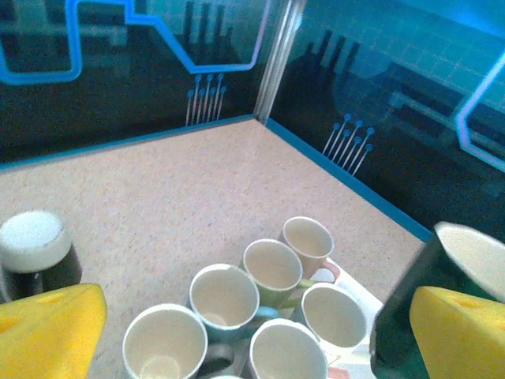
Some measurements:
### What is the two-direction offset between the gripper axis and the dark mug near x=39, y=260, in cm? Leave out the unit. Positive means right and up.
[-25.0, -16.0]

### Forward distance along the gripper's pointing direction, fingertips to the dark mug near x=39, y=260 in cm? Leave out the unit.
20.2

